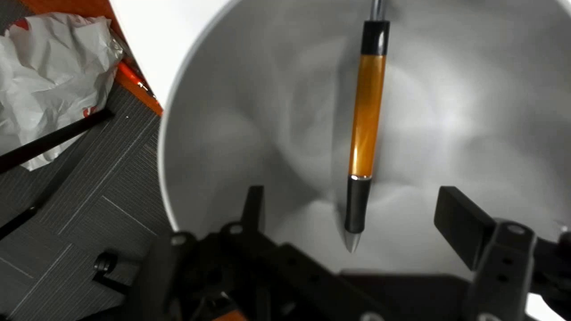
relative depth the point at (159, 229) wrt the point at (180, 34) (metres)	0.910
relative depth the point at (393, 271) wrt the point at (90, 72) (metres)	-0.574
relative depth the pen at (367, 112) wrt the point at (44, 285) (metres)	-1.035
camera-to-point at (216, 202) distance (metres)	0.146
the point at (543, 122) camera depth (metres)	0.142
